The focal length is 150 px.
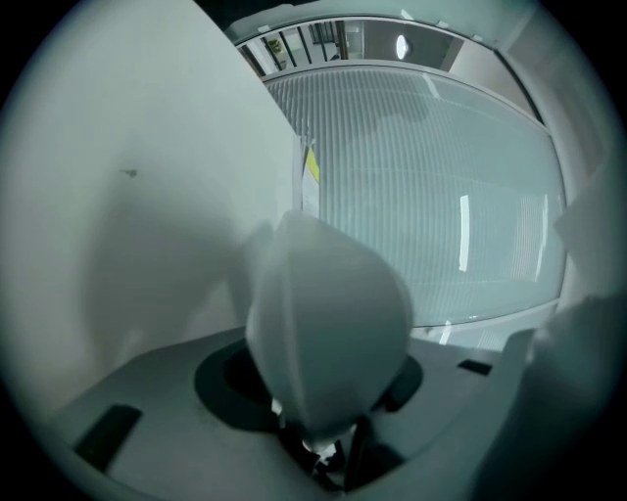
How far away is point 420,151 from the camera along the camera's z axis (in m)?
0.339

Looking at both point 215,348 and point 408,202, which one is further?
point 408,202

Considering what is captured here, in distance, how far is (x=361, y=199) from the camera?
404 mm

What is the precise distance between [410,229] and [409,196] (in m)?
0.099

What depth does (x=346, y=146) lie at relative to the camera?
37.9 centimetres

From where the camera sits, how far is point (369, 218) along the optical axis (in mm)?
410

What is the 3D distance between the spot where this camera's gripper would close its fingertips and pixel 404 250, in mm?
398

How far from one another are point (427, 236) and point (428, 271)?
0.363ft

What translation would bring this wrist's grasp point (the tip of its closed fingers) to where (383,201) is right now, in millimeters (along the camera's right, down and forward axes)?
(194, -198, 284)

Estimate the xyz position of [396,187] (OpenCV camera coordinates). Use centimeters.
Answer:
(24.0, -18.5, 37.9)

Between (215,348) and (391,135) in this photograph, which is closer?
(215,348)

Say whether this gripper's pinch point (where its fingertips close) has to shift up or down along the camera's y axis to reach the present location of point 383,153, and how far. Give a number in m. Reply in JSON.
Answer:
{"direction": "up", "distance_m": 0.342}

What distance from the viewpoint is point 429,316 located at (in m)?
0.401

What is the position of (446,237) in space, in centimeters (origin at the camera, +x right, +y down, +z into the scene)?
(40.3, -4.1, 36.1)

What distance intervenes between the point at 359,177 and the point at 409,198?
0.163 meters

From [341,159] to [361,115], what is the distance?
167 mm

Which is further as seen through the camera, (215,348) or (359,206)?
(359,206)

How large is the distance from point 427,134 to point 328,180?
0.359 metres

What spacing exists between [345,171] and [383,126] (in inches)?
7.70

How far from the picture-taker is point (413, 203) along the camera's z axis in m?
0.376

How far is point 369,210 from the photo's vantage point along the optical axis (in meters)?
0.406

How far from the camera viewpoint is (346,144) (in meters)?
0.378

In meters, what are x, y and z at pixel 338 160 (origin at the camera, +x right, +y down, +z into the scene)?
(0.073, -0.265, 0.393)

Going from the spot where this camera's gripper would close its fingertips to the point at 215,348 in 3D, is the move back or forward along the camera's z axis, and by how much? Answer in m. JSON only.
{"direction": "back", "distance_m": 0.057}

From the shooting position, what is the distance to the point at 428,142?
32.5 cm
